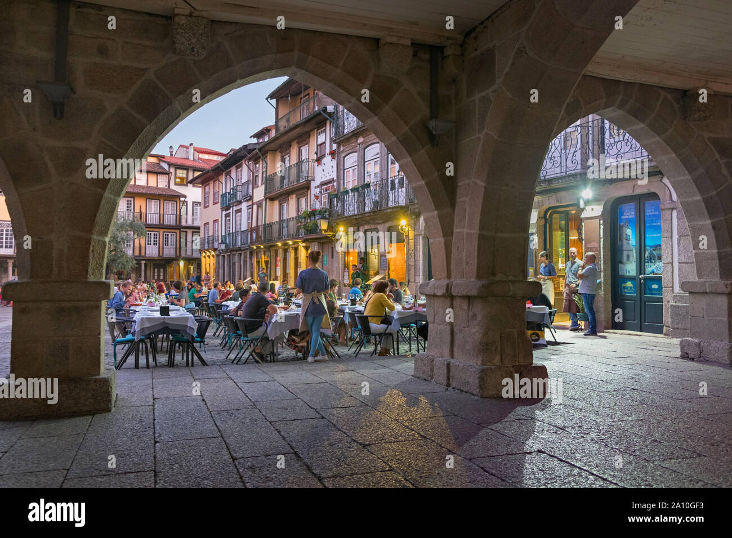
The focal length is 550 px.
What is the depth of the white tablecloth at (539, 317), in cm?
765.6
